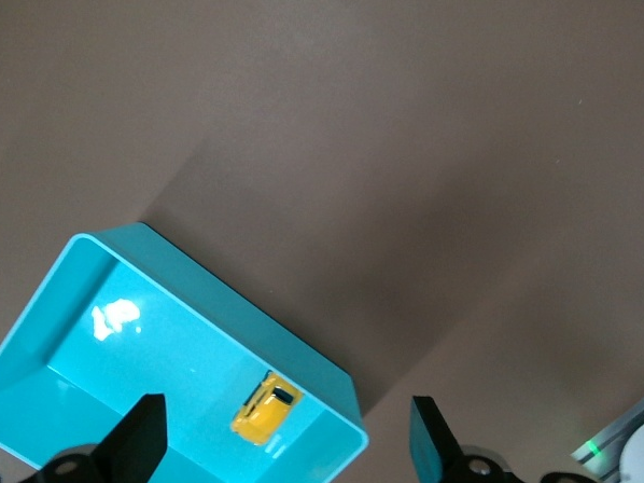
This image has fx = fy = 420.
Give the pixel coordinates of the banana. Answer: can't see any banana
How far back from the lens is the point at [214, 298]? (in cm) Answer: 40.1
